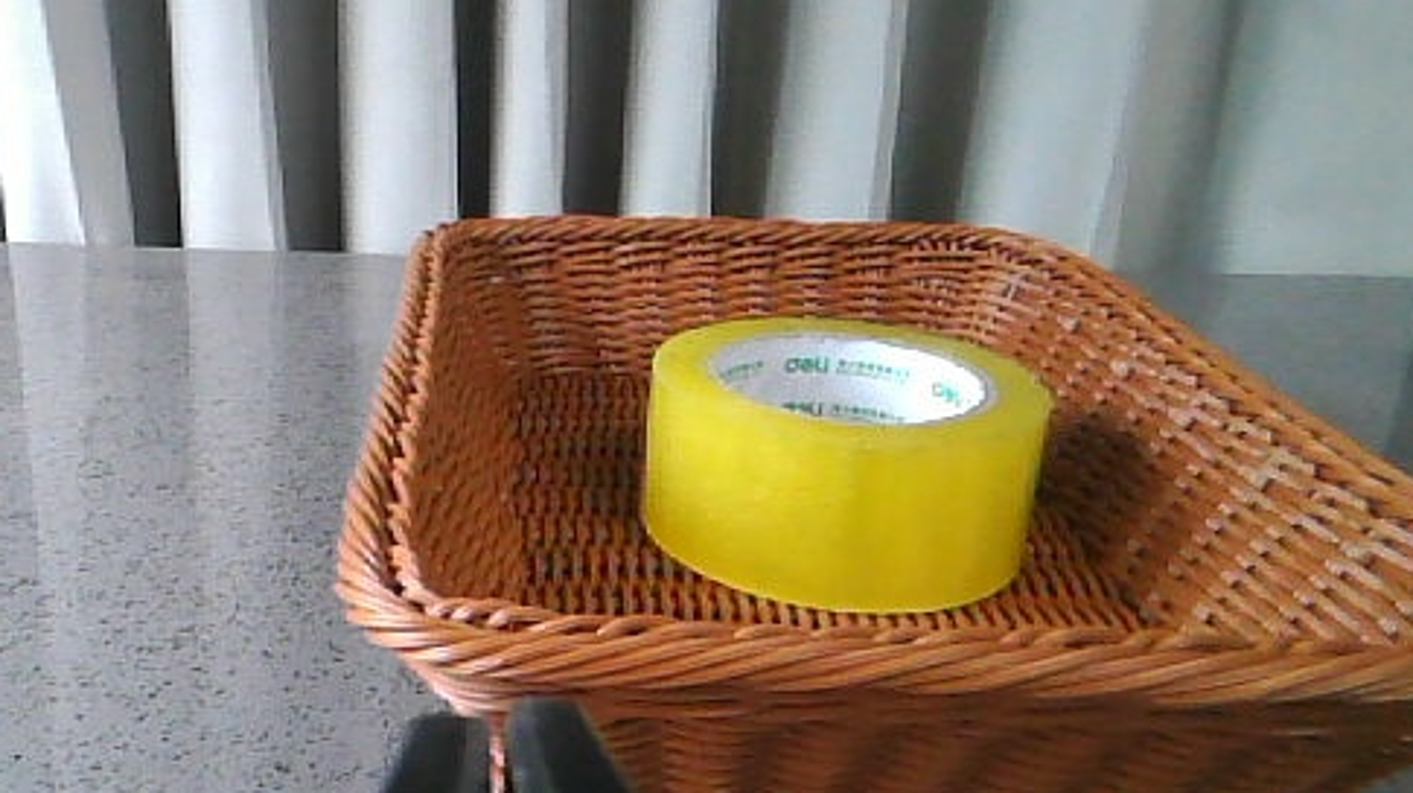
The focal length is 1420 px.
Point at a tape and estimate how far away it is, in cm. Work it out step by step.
Position in the image: (834, 465)
Opposite edges: (648, 444), (1036, 485)
Size in the image = sqrt((1036 - 648)^2 + (485 - 444)^2) = 390 px
True size: about 10.6 cm
Distance = focal length * true size / size in the image = 1420 * 10.6 / 390 = 38.6 cm
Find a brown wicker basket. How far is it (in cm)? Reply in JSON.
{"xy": [1216, 645], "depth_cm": 25.6}
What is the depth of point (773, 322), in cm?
45.4
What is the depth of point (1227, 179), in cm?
77.5
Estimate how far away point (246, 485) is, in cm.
47.7
